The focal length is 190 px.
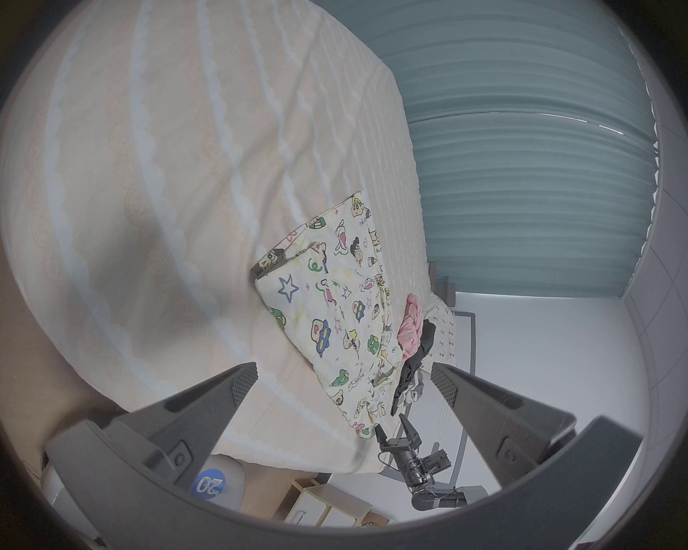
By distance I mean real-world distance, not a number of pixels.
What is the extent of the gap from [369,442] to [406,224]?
0.874 meters

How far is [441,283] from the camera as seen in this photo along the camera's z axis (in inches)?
74.75

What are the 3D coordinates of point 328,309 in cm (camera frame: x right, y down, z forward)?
(-2.0, 4.6, 24.5)

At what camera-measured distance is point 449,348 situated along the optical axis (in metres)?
1.305

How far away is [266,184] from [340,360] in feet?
0.865

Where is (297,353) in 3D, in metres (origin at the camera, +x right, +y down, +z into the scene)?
(-0.061, 0.105, 0.233)

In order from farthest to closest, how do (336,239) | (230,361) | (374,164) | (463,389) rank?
1. (374,164)
2. (336,239)
3. (230,361)
4. (463,389)

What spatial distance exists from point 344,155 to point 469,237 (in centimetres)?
155.0

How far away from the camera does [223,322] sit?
14.9 centimetres

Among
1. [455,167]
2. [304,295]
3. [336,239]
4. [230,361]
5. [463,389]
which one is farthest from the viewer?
[455,167]

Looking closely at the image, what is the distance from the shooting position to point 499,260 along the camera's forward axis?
1.397 meters

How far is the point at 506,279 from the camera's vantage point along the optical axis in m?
1.472

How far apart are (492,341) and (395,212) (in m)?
1.526

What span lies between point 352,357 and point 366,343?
12.8cm

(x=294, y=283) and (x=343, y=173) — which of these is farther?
(x=343, y=173)

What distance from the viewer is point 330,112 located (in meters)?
0.271

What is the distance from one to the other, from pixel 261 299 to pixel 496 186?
5.383 ft

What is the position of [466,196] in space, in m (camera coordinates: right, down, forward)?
(0.953, -0.608, 1.214)

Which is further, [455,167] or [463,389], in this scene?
[455,167]

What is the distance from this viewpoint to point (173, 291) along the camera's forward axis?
112mm

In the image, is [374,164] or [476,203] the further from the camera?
[476,203]

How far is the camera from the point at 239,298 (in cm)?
16.4

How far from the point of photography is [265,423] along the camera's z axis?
0.182 meters
